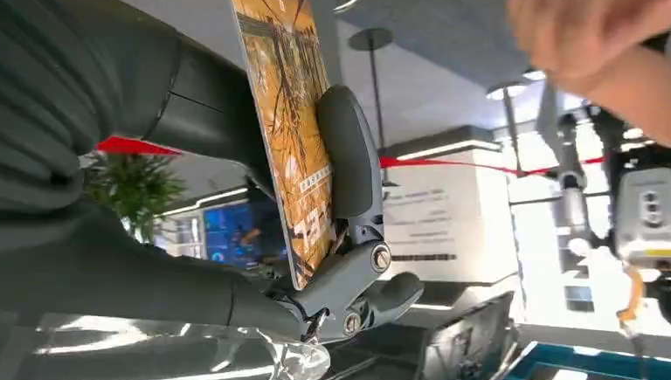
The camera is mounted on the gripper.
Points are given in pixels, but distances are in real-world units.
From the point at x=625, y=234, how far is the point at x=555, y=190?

About 5.14 m.

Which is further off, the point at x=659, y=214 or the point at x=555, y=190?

The point at x=555, y=190.

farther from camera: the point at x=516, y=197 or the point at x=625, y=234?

The point at x=516, y=197.

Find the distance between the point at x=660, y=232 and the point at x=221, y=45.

About 2.44 m.

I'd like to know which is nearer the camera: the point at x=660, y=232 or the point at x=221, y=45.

The point at x=660, y=232.

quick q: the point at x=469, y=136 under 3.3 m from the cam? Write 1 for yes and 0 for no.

0

